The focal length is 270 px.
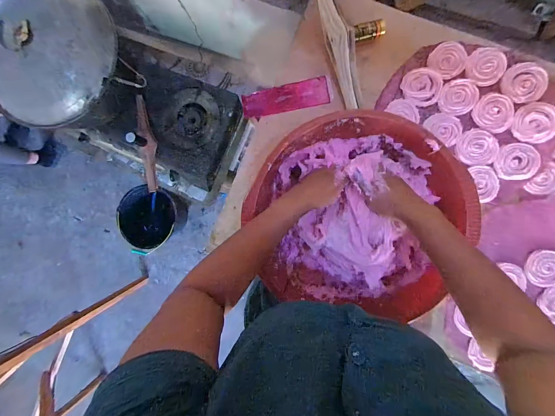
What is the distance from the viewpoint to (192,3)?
3.077 ft

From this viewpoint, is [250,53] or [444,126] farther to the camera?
[250,53]

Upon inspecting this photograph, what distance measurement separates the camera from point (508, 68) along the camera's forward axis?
558 millimetres

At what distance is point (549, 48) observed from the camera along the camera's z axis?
0.628 meters

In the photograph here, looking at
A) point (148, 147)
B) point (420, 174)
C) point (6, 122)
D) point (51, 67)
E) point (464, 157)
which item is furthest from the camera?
point (6, 122)

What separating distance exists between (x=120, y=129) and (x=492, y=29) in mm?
1178

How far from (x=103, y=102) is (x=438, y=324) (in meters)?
1.139

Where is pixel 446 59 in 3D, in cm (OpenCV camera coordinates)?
(35.8, -31.4, 56.9)

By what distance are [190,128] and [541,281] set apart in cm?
110.2

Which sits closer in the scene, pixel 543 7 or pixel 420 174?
pixel 420 174

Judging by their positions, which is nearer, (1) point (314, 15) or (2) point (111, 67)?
(1) point (314, 15)

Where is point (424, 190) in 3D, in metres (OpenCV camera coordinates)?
(0.278, -0.033, 0.508)

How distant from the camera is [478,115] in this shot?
566 millimetres

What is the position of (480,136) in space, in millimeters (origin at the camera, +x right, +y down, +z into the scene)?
(425, -150, 563)

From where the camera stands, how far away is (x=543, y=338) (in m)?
0.309

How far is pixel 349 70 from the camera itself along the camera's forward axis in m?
0.550

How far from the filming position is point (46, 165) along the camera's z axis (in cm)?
170.9

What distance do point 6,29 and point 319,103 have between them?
3.004 ft

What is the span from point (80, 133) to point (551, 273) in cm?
153.6

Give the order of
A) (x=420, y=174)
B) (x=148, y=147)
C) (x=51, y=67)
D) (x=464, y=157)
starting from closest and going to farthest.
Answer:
(x=420, y=174)
(x=464, y=157)
(x=51, y=67)
(x=148, y=147)

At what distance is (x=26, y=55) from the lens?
78.3 cm

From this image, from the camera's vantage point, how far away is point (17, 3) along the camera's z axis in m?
0.792

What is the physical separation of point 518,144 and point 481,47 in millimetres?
217
